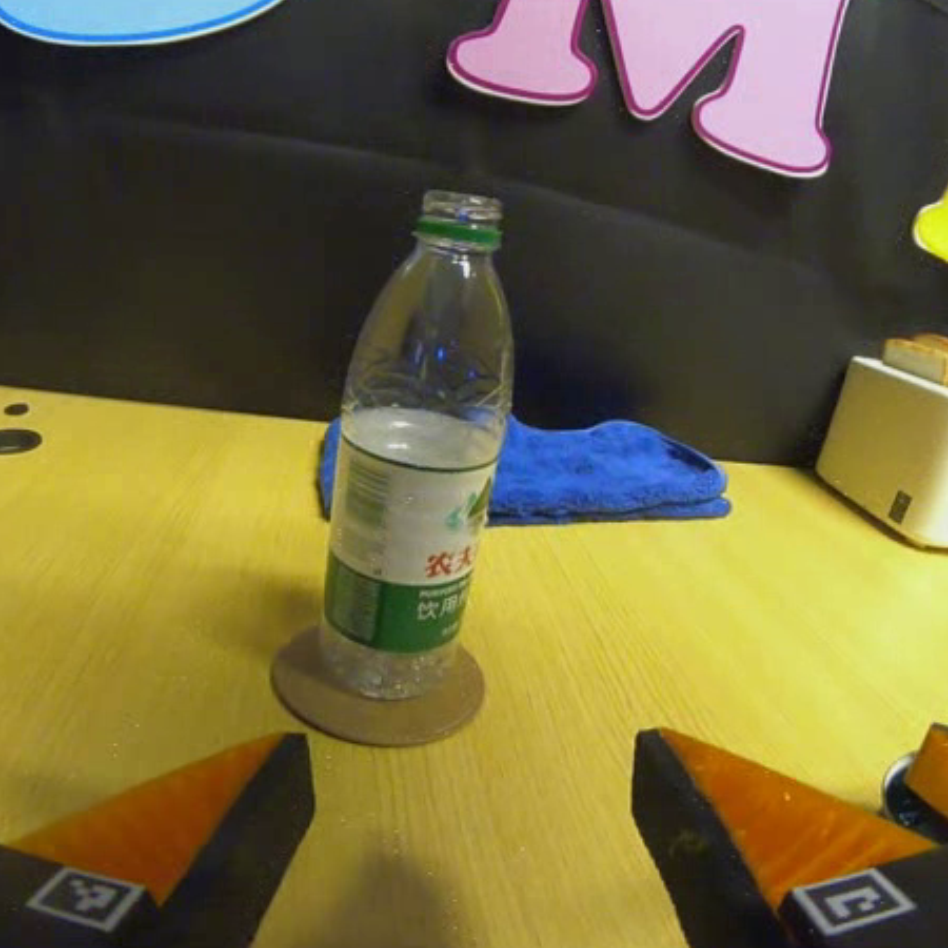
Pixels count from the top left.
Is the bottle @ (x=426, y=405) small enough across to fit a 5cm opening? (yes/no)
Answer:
yes
